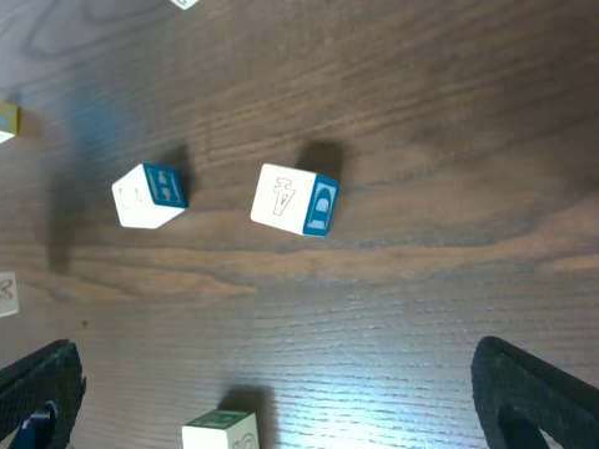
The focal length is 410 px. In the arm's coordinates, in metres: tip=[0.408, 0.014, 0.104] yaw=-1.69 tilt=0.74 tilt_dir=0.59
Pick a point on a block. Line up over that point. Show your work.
Block: at (295, 193)
Going straight down, the gripper lands at: (394, 318)
Offset right in the picture ≈ -0.037 m
Offset up in the picture ≈ 0.058 m
Picture right, in the arm's axes = (cos(yaw), sin(yaw)) = (cos(-1.69), sin(-1.69)) = (-0.119, -0.993)
Picture up, in the arm's axes = (-sin(yaw), cos(yaw)) = (0.993, -0.119)
Move = offset right × picture right + offset up × picture up = -0.037 × (-0.119, -0.993) + 0.058 × (0.993, -0.119) = (0.062, 0.030) m
Target = tip + move = (0.408, 0.014) + (0.062, 0.030) = (0.470, 0.044) m
Length of the move = √(0.062² + 0.030²) = 0.069 m
Lined up before the move (within 0.02 m)? 0.069 ≥ 0.02, so no
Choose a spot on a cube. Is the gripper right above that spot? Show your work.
Cube: at (147, 191)
Going straight down, the gripper lands at: (394, 318)
Offset right in the picture ≈ -0.136 m
Offset up in the picture ≈ 0.068 m
Picture right, in the arm's axes = (cos(yaw), sin(yaw)) = (cos(-1.69), sin(-1.69)) = (-0.119, -0.993)
Picture up, in the arm's axes = (-sin(yaw), cos(yaw)) = (0.993, -0.119)
Move = offset right × picture right + offset up × picture up = -0.136 × (-0.119, -0.993) + 0.068 × (0.993, -0.119) = (0.084, 0.127) m
Target = tip + move = (0.408, 0.014) + (0.084, 0.127) = (0.492, 0.141) m
Length of the move = √(0.084² + 0.127²) = 0.152 m
Lined up (within 0.02 m)? 0.152 ≥ 0.02, so no
